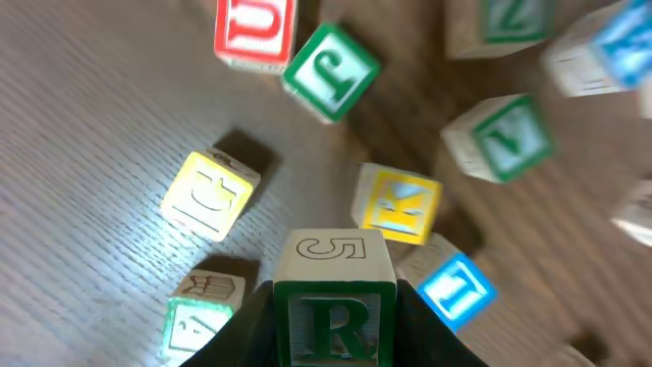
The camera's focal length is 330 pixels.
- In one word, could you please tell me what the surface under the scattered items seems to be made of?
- Wood
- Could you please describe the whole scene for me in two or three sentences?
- Small letter blocks with red, green, yellow and blue faces are scattered across a brown wooden surface. In the foreground, dark gripper fingers appear to be holding a block with a green letter R on its front and a 5 on its top. Some of the blocks toward the right are blurry.
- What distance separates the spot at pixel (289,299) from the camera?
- The depth of the spot at pixel (289,299) is 8.0 cm.
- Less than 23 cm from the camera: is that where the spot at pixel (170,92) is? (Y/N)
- Y
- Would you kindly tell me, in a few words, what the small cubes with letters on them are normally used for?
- Learning letters and spelling words
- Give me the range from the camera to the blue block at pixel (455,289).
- Along the camera's viewing axis, the blue block at pixel (455,289) is 15.7 cm out.
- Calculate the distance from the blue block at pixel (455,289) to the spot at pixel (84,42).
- The distance of the blue block at pixel (455,289) from the spot at pixel (84,42) is about 21.1 cm.
